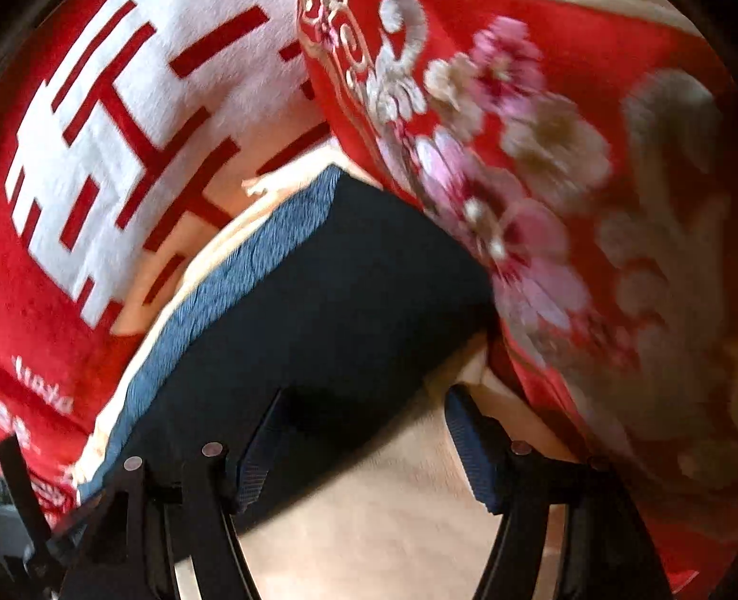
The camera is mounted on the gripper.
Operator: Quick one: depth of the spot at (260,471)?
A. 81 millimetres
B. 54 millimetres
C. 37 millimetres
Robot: A
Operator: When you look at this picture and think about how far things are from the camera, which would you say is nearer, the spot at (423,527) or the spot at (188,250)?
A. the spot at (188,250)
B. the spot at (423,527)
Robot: B
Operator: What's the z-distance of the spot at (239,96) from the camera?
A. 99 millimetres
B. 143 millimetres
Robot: B
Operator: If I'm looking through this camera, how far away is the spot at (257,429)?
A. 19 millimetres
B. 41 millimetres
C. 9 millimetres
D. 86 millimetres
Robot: D
